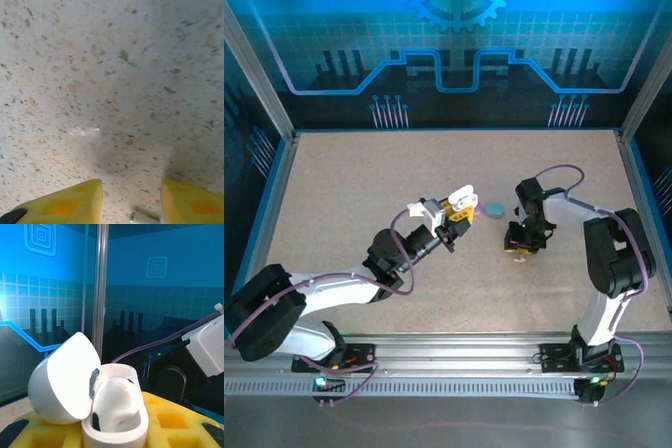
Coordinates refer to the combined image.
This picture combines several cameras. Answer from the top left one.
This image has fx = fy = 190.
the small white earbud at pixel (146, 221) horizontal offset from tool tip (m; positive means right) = 0.009
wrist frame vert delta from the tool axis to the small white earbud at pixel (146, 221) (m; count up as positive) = -0.030
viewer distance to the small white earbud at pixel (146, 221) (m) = 0.110
